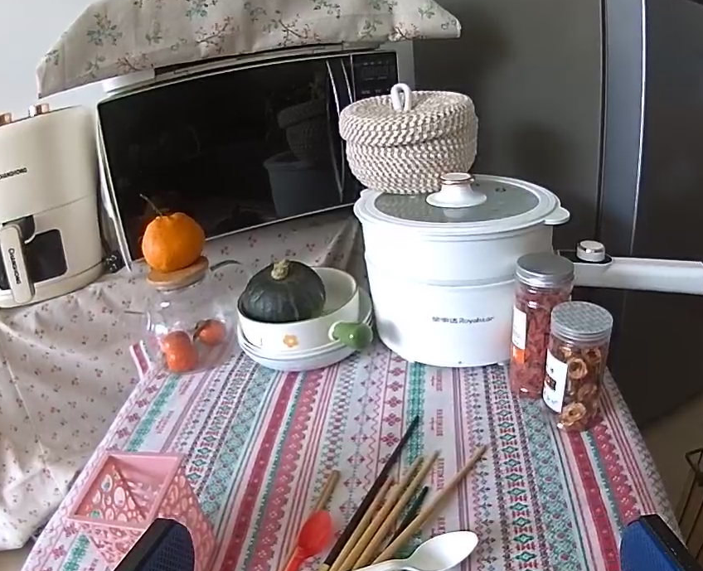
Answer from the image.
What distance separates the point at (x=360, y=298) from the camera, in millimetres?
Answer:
Approx. 624 millimetres.
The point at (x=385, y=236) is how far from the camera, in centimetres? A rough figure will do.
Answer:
Approx. 53 centimetres.
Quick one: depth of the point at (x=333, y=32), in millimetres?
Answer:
Approx. 663 millimetres.
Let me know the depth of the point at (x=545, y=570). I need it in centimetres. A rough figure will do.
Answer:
Approx. 32 centimetres.
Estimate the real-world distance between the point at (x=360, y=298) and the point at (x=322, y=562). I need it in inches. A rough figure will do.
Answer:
Approx. 13 inches.
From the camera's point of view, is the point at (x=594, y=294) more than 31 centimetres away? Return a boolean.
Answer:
True
